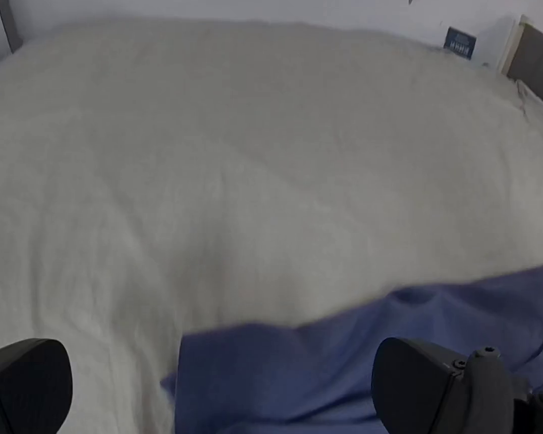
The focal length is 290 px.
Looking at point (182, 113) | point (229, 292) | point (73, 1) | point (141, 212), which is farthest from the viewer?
point (73, 1)

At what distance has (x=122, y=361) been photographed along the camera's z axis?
0.190 metres

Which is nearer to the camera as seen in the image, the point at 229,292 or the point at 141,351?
the point at 141,351

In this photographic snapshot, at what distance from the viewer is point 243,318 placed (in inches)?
9.16

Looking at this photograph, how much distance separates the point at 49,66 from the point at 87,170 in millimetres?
447

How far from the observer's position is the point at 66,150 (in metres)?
0.311

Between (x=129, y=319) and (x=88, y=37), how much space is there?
84.0 cm

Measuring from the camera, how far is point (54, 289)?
0.684ft

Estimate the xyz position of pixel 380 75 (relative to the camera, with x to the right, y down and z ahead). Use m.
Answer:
(0.269, -0.325, 0.597)

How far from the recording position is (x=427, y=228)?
1.068 ft

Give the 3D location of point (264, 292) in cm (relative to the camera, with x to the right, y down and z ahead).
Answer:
(-0.5, 6.7, 25.0)

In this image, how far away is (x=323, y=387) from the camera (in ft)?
0.675

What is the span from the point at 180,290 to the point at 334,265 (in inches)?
5.81

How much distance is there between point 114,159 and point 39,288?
0.598 feet

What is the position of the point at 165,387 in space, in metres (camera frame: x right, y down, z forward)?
(-0.077, 0.135, 0.187)

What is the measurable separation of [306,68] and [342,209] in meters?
0.385

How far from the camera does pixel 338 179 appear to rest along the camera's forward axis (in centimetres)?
35.0

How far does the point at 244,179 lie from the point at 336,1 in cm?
94.0

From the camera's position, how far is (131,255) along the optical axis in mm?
246

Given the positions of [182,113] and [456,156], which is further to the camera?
[456,156]

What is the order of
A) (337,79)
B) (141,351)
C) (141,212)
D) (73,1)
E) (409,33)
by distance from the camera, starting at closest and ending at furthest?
1. (141,351)
2. (141,212)
3. (337,79)
4. (73,1)
5. (409,33)

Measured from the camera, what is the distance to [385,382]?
0.082 metres

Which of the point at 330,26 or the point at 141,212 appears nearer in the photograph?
the point at 141,212
